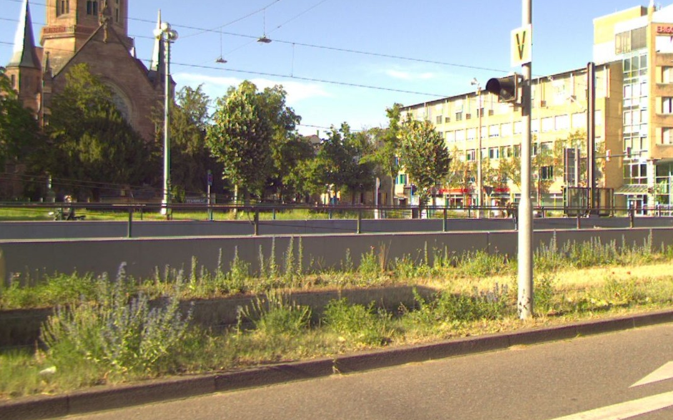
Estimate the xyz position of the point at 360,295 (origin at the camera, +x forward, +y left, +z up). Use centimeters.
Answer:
(784, -30, -104)

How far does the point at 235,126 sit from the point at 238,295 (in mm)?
27909

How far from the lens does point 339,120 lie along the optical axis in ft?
251

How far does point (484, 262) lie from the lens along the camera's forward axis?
11471 mm

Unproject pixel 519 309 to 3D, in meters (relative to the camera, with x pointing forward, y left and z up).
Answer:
(6.88, -2.04, -1.06)

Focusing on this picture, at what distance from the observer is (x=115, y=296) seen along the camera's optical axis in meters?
7.76

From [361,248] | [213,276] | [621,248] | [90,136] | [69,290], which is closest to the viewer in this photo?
[69,290]

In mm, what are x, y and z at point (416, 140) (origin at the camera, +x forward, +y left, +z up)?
(42838, -5587, 4699)

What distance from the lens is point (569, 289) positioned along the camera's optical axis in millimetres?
8632

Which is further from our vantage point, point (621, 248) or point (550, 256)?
point (621, 248)

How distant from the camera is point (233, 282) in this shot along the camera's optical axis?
8661 mm

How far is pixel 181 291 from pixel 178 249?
1.25 meters

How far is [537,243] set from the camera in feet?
40.6

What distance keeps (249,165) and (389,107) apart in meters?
34.4

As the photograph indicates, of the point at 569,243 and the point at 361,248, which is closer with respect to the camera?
the point at 361,248

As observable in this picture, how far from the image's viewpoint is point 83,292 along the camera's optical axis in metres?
7.77

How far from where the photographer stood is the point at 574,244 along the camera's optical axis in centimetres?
1353

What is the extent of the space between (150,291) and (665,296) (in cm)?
675

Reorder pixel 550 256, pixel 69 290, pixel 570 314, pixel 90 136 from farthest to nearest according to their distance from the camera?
pixel 90 136 → pixel 550 256 → pixel 69 290 → pixel 570 314

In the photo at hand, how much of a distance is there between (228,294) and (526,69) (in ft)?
15.3

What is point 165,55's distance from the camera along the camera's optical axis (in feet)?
129

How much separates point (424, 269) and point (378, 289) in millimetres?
2274

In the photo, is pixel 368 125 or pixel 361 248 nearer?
pixel 361 248
